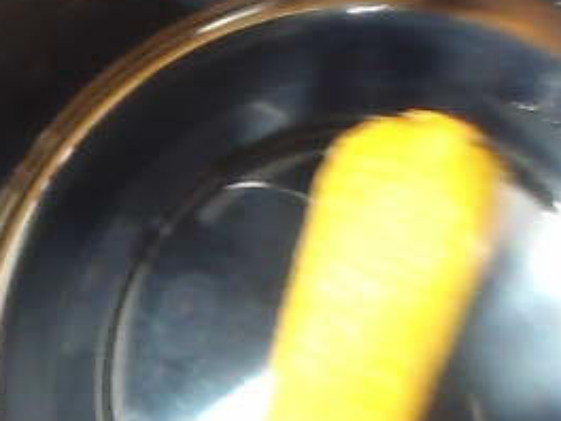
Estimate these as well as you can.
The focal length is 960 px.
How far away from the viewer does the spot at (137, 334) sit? 26.7 centimetres
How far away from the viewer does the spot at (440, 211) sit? 19.9 centimetres
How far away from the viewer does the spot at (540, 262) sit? 25.6 centimetres
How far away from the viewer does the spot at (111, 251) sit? 26.5 centimetres
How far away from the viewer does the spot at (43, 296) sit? 25.4 centimetres
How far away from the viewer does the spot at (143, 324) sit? 26.8 centimetres
